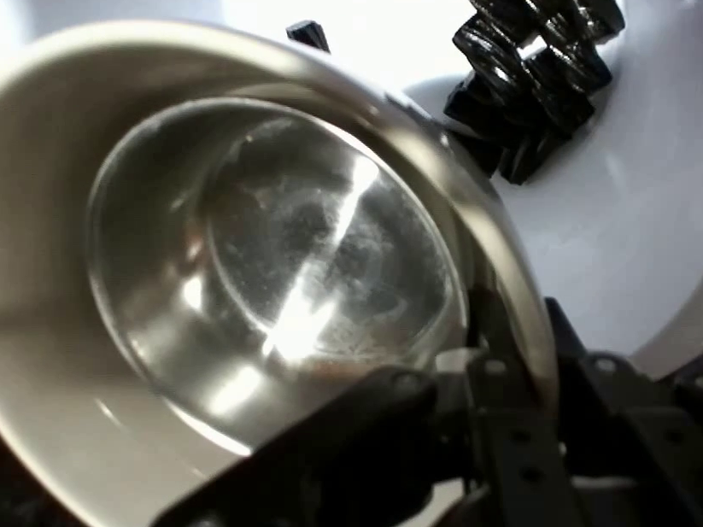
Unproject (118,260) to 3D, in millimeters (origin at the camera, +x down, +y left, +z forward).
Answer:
(-1, 82, 230)

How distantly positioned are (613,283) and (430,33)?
0.492ft

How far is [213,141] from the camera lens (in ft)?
0.689

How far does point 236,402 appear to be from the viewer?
0.249 metres

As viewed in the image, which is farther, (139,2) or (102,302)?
(139,2)

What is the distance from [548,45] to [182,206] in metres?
0.170

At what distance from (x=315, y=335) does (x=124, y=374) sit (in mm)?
72

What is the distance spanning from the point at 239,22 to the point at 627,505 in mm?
300

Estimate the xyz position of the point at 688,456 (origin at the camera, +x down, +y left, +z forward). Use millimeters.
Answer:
(29, -50, 89)

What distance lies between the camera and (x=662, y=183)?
0.770 feet

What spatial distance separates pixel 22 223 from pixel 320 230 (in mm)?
92

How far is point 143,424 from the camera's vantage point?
239 mm

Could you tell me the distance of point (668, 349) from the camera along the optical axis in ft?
0.736

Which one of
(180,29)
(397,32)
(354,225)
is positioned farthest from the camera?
(397,32)

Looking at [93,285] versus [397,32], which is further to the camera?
[397,32]

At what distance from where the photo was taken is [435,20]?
302 millimetres

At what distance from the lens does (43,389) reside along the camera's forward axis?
218 mm

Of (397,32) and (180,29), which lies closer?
(180,29)

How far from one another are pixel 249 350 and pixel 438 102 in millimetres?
163

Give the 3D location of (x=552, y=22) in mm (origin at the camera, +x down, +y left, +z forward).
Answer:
(-103, -86, 264)

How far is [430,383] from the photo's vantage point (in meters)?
0.120

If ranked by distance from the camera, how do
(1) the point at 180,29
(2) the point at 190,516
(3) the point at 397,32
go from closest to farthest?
(2) the point at 190,516 → (1) the point at 180,29 → (3) the point at 397,32

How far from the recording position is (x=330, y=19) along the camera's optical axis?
0.318 meters
